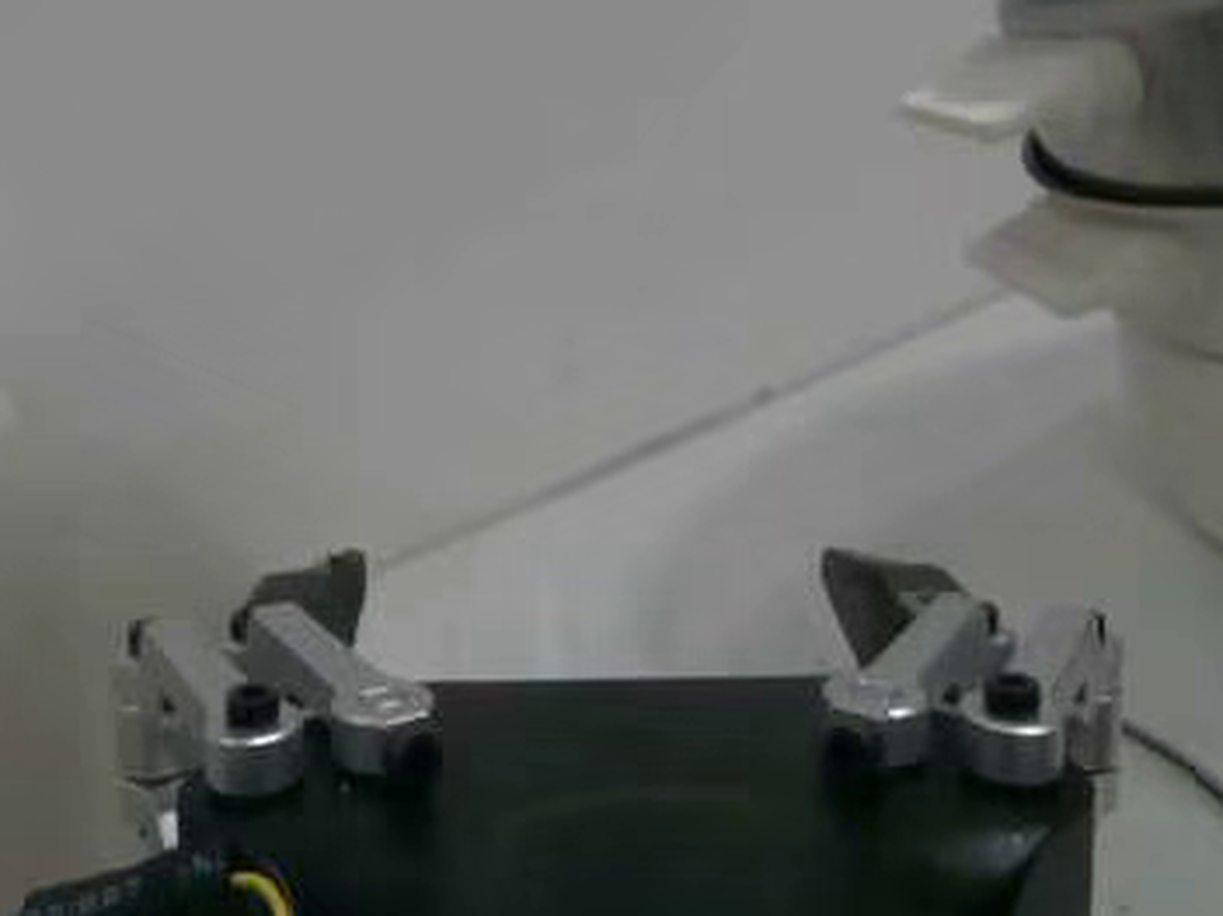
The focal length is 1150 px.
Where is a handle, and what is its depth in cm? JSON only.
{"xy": [1026, 85], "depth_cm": 32.8}
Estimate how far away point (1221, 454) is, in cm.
35.5
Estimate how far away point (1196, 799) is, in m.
0.314
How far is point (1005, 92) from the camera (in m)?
0.333
